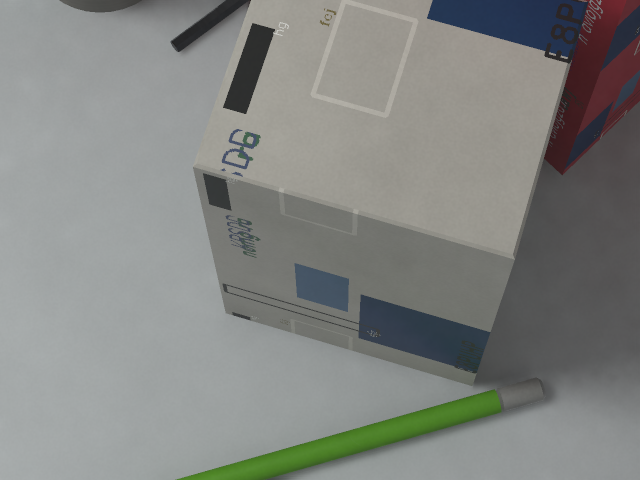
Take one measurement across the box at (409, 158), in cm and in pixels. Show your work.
True size: about 7.8 cm
Edges: (215, 103), (533, 194)
Size in pixels = sqrt((533 - 215)^2 + (194 - 103)^2) = 331 px
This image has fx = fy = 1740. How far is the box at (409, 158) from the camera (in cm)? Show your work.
Distance = focal length * true size / size in pixels = 1740 * 7.8 / 331 = 41.0 cm
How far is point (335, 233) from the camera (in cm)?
42.4
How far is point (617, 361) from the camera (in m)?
0.528
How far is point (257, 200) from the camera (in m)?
0.418
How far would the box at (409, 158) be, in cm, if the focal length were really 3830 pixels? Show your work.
Distance = focal length * true size / size in pixels = 3830 * 7.8 / 331 = 90.3 cm
